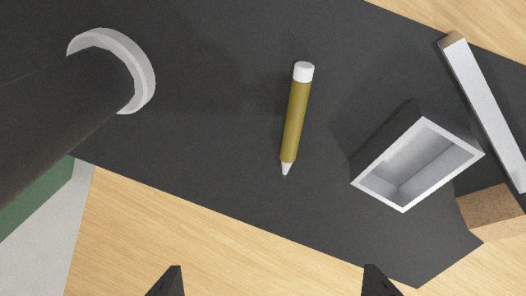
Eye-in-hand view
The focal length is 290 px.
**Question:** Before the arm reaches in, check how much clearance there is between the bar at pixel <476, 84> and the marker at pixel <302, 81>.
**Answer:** 9.9 centimetres

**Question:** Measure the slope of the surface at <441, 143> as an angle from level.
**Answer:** 0°

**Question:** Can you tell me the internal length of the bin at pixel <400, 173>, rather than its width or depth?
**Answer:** 8.5 centimetres

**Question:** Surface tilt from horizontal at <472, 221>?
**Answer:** 90°

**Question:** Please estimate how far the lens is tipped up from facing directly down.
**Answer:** 38°

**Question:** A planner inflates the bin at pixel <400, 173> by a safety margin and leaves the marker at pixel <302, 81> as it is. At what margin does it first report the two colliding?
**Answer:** 5.9 centimetres

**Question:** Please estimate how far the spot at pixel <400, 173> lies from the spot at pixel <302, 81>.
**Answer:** 15.0 centimetres

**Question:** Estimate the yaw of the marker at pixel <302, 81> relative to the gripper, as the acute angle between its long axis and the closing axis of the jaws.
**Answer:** 83°

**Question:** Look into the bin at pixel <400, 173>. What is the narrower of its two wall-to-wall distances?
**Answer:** 5.6 centimetres

